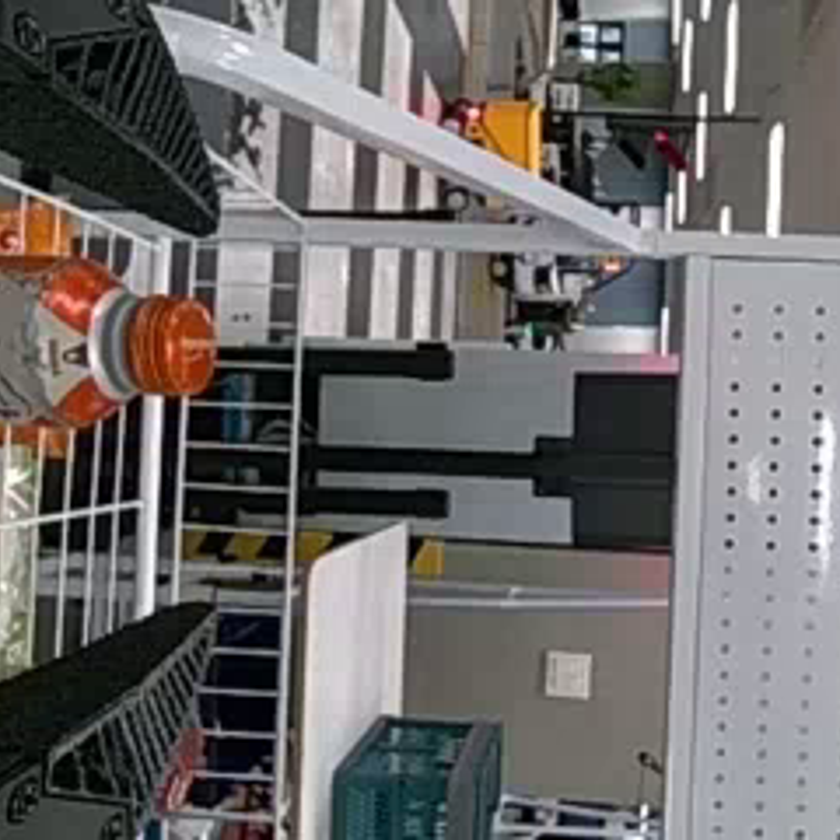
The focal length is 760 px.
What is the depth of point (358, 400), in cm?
226.4
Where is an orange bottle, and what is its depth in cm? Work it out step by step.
Pixel: (22, 341)
Opposite edges: (48, 260), (48, 425)
Size in pixels = 425 - 260 = 165 px
Actual size ≈ 6.0 cm
Distance from the camera = focal length * actual size / size in pixels = 760 * 6.0 / 165 = 27.6 cm
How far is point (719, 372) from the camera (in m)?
0.462
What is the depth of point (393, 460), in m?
1.382
